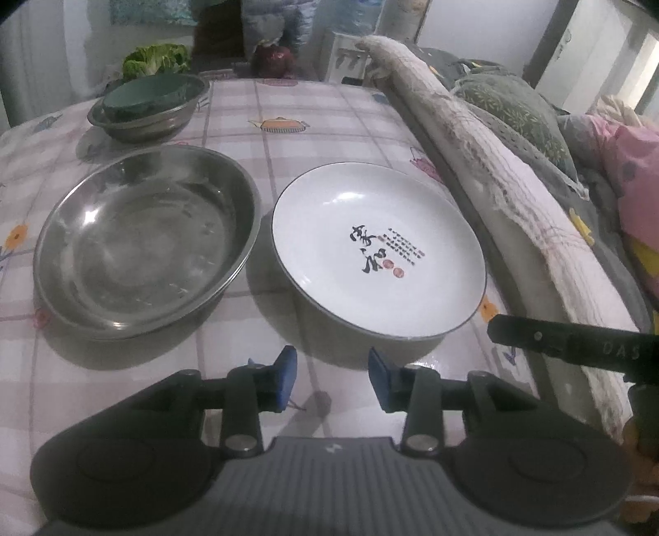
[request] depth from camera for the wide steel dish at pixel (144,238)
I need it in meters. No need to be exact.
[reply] 0.22 m
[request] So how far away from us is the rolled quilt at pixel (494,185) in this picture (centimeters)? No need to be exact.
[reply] 33 cm
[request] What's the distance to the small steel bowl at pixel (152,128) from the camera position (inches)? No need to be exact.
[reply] 11 in
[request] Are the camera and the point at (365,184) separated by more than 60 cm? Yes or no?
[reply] no
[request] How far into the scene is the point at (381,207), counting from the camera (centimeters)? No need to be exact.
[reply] 29 cm
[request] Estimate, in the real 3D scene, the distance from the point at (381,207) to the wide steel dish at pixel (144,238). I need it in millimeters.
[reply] 222 mm
